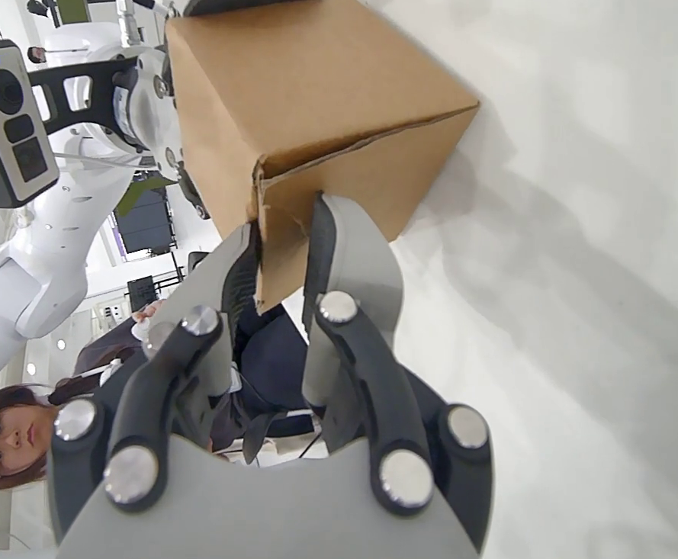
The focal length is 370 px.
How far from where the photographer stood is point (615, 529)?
0.135 meters

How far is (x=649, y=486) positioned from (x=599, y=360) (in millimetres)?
39

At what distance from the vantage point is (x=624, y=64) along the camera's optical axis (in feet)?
0.264

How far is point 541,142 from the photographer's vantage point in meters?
0.105

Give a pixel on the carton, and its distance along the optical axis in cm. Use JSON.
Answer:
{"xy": [300, 88], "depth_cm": 10.0}

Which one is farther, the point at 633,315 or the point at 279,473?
the point at 633,315

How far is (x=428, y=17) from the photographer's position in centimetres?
11.7

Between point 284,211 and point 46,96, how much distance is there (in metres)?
0.172

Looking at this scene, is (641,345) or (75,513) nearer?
(75,513)

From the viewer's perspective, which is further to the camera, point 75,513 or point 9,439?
point 9,439

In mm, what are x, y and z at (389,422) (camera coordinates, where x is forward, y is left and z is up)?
(70, -8, -25)

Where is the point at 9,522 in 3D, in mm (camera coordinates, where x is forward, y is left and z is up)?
(3397, 3342, -2551)

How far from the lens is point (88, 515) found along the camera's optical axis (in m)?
0.052

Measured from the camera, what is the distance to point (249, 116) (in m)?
0.091

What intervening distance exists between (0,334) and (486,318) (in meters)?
0.509

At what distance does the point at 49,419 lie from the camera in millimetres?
767

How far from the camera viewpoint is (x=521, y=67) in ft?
0.328

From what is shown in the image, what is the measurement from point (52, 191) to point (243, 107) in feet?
0.969
